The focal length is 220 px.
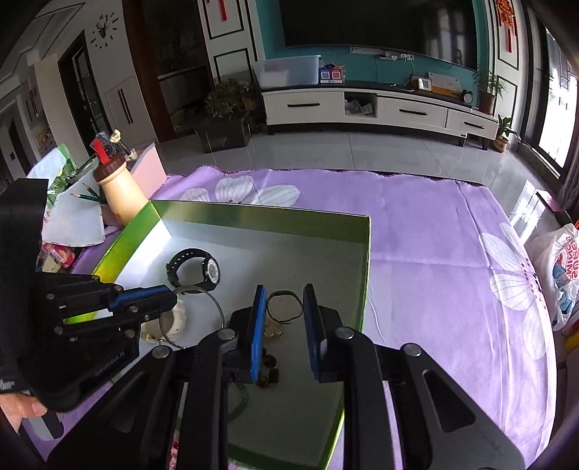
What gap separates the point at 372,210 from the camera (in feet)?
0.981

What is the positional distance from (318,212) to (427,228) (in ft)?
0.581

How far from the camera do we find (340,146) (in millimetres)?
1418

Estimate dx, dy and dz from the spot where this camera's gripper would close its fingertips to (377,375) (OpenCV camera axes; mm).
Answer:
(25, 4, -78)

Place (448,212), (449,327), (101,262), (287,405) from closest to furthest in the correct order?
1. (287,405)
2. (449,327)
3. (101,262)
4. (448,212)

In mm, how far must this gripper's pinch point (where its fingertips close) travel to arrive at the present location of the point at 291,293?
98

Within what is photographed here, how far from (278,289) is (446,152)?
176.0 centimetres

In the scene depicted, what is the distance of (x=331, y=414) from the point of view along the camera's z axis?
0.136 m

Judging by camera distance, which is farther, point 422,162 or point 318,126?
point 318,126

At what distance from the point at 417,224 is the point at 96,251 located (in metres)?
0.552

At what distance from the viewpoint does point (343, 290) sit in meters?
0.218

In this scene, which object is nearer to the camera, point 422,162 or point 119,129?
point 422,162

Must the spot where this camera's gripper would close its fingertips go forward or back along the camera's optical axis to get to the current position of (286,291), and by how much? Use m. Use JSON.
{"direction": "forward", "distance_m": 0.098}

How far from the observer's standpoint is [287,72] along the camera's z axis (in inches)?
51.04

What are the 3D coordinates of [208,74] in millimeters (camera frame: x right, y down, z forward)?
(-715, -1483, 1570)

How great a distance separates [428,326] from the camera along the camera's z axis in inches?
6.89

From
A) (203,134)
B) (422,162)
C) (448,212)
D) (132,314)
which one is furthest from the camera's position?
(203,134)

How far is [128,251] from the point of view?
0.233 metres

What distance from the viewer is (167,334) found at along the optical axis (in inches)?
7.13

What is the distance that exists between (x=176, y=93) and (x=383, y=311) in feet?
11.191

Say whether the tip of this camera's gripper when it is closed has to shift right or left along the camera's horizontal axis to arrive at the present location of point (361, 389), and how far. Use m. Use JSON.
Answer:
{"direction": "right", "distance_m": 0.019}

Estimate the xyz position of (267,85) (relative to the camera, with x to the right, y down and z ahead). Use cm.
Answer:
(-13.7, -110.5, 137.2)

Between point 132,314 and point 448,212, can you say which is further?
point 448,212

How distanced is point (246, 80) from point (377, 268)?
6.496ft

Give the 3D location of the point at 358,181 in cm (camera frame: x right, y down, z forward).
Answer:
(12.0, -8.9, 35.3)

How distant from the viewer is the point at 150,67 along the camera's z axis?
1.614 m

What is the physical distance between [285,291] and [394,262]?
12.9cm
